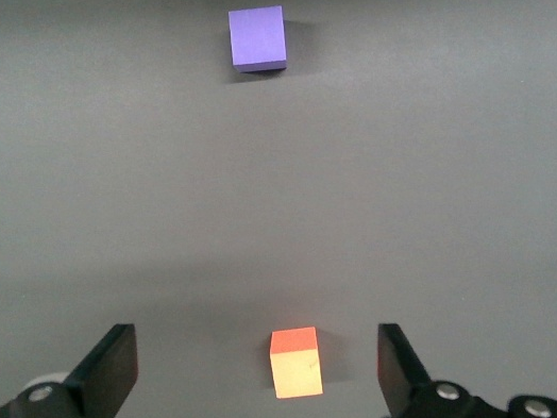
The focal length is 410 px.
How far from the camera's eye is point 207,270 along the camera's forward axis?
56.7cm

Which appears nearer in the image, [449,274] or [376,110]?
[376,110]

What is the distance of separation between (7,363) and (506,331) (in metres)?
0.713

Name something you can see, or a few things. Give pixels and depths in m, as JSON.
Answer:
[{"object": "purple block", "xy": [257, 36], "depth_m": 0.452}, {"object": "orange block", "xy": [296, 362], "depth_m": 0.524}]

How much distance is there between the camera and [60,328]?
59.3 centimetres

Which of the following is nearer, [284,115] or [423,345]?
[284,115]

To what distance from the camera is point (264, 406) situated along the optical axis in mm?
602

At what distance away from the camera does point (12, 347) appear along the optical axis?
1.975 ft

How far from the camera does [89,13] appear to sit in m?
0.510

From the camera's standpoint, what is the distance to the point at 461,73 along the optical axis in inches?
19.88

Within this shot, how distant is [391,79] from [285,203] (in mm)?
208

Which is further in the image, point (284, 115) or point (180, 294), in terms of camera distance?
point (180, 294)

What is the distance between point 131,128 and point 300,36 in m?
0.248

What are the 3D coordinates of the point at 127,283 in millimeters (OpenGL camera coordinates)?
(-211, -103, -576)

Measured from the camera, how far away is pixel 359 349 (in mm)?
579

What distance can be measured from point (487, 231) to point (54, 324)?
2.015 ft

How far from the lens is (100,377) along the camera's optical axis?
0.124 metres

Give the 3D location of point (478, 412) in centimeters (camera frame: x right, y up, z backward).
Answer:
(4.9, -5.0, -10.3)
